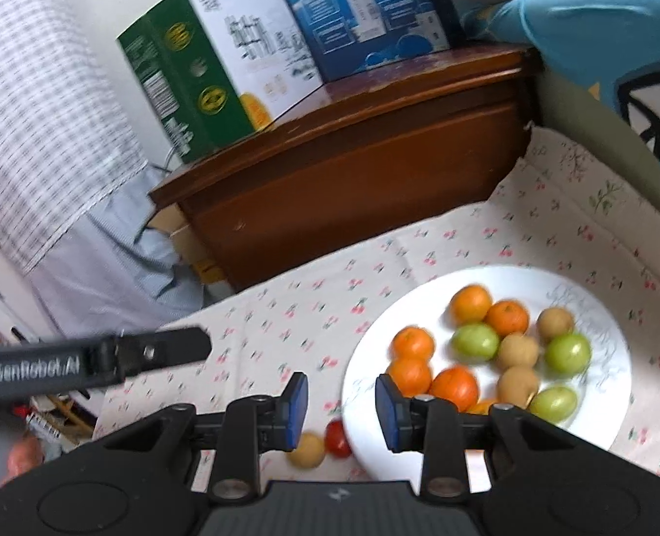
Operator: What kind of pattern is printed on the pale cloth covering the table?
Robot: Small red and green plant motifs
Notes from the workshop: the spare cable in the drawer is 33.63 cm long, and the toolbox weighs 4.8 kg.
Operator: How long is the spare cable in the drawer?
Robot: The spare cable is 33.63 cm long.
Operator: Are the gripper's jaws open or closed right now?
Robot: The gripper is open, with a gap between its two fingers.
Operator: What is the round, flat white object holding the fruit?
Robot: It is a plate.
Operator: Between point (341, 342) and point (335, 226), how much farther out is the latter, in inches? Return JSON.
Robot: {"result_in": 5.2}
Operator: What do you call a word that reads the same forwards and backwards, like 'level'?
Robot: A word like that is called a palindrome.
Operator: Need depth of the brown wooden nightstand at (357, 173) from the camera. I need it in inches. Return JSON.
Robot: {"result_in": 15.9}
